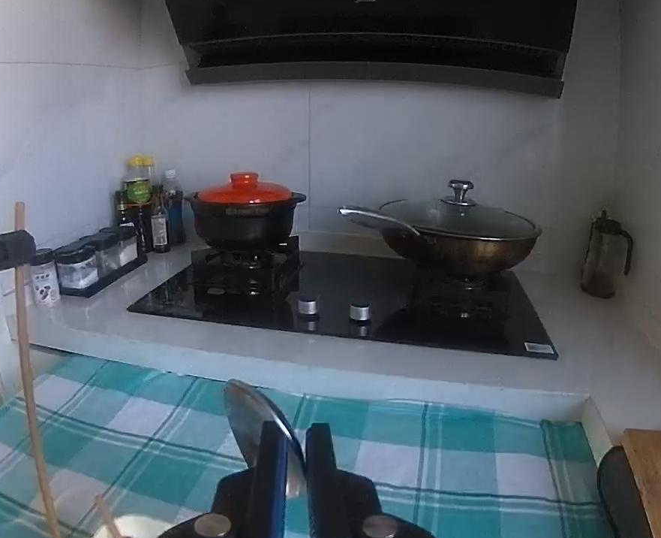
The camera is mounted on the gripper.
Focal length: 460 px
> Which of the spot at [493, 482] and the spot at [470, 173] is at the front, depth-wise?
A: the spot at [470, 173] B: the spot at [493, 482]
B
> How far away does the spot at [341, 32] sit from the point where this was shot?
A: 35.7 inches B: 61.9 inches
A
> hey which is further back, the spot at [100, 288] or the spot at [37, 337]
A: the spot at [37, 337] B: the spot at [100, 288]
B
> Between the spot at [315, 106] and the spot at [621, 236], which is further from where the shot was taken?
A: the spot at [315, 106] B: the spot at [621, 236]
A
